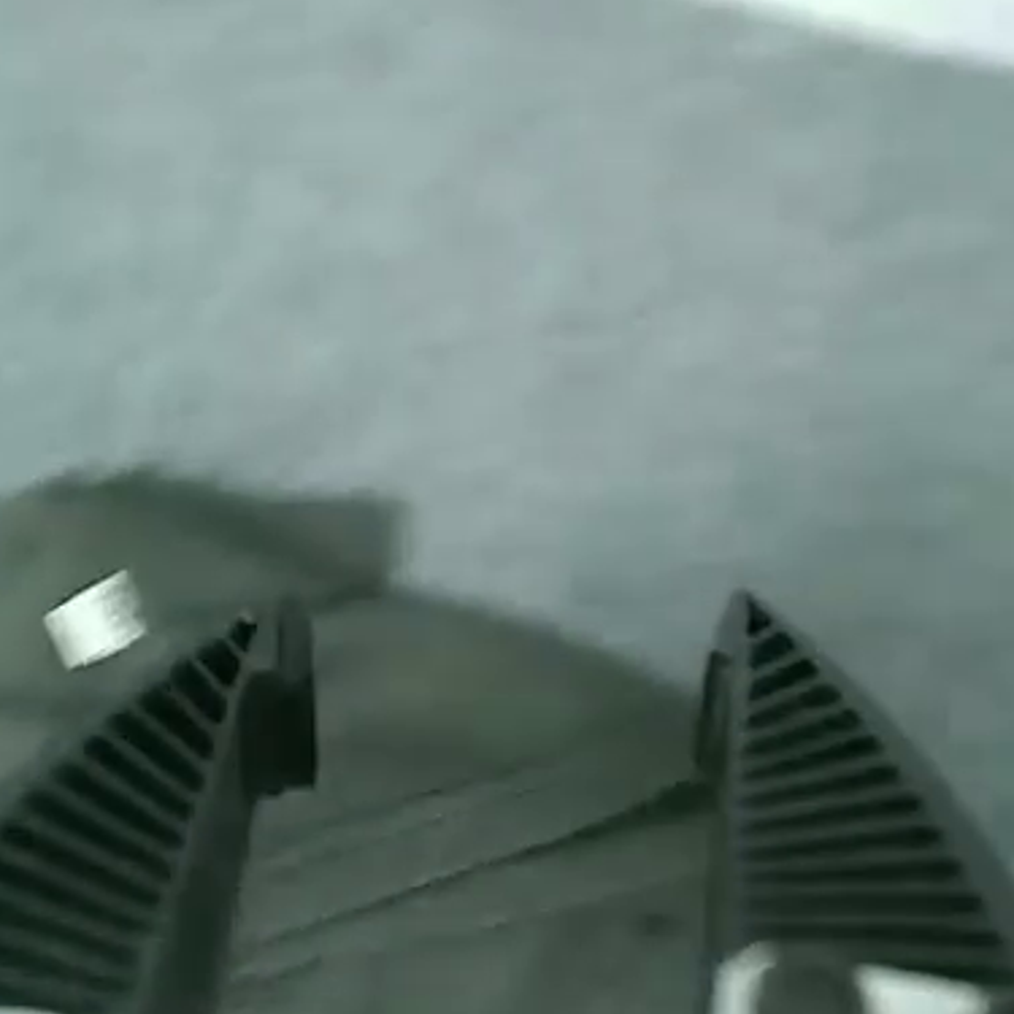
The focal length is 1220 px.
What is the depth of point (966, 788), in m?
0.28
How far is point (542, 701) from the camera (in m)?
0.28
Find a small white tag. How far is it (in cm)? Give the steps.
Location: (95, 623)
Opposite edges: (54, 644), (138, 602)
Size in the image = √((138 − 54)² + (644 − 602)²) = 94 px
Real size ≈ 2.3 cm
Distance = focal length × real size / size in the image = 1220 × 2.3 / 94 = 29.9 cm
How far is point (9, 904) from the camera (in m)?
0.09
